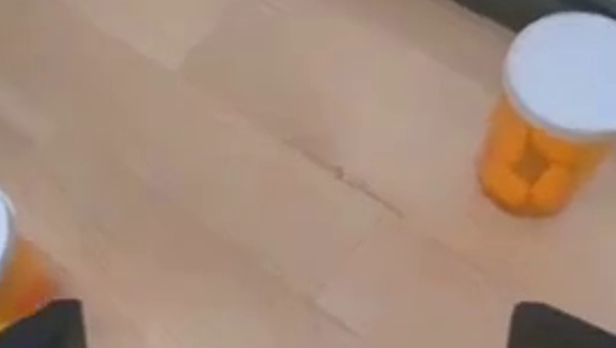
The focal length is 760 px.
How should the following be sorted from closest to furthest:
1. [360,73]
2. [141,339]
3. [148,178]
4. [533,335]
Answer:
[533,335]
[141,339]
[148,178]
[360,73]

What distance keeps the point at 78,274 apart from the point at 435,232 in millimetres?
143

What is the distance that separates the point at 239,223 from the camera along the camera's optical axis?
1.013ft

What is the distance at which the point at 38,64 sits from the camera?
33.1 centimetres

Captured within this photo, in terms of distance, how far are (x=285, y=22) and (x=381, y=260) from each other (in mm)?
118

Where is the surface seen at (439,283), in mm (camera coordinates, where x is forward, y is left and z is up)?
(300, -50, -42)

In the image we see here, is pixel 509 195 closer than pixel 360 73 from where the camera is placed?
Yes

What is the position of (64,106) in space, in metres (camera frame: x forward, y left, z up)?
(0.323, 0.106, 0.029)

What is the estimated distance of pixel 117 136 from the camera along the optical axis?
317 millimetres

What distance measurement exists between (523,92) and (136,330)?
162 mm

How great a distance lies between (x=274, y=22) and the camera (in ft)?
1.14

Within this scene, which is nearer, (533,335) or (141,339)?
(533,335)

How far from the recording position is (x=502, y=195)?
299 mm

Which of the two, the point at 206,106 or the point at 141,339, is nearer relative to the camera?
the point at 141,339

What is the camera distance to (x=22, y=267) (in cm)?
24.9

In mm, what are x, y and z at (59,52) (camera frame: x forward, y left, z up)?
(334, 112, 54)

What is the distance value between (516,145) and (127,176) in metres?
0.15

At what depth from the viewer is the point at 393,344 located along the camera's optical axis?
28.8 cm

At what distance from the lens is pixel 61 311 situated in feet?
0.31

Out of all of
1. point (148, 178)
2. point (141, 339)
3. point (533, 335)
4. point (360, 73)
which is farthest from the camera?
point (360, 73)

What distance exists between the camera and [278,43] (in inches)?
13.51

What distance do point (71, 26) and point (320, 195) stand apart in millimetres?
138
